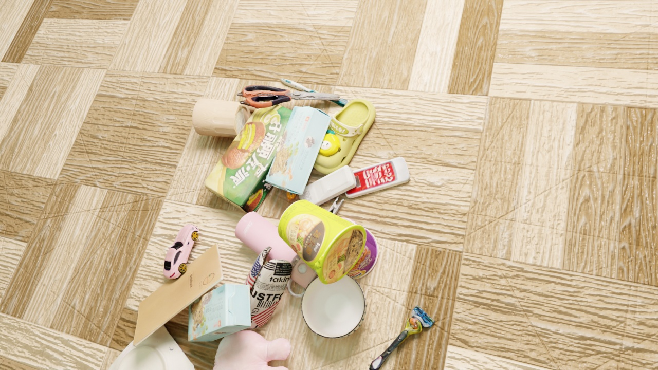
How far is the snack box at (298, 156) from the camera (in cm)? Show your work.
Edges: (314, 108), (283, 189)
Real size parallel to the image plane ≈ 17.8 cm
Size in pixels = √((314 − 283)² + (189 − 108)²) = 87 px
Focal length ≈ 470 px
Depth = focal length × real size / size in pixels = 470 × 17.8 / 87 = 96.2 cm
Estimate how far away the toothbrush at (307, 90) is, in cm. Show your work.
Edges: (280, 81), (346, 103)
Real size parallel to the image plane ≈ 15.9 cm
Size in pixels = √((346 − 280)² + (103 − 81)²) = 70 px
Depth = focal length × real size / size in pixels = 470 × 15.9 / 70 = 106.8 cm
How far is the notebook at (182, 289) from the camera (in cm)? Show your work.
Edges: (217, 245), (134, 345)
Real size parallel to the image plane ≈ 25.8 cm
Size in pixels = √((217 − 134)² + (345 − 245)²) = 130 px
Depth = focal length × real size / size in pixels = 470 × 25.8 / 130 = 93.3 cm
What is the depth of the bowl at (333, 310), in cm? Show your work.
Edges: (301, 306), (365, 306)
Real size parallel to the image plane ≈ 11.6 cm
Size in pixels = 365 − 301 = 64 px
Depth = focal length × real size / size in pixels = 470 × 11.6 / 64 = 85.2 cm
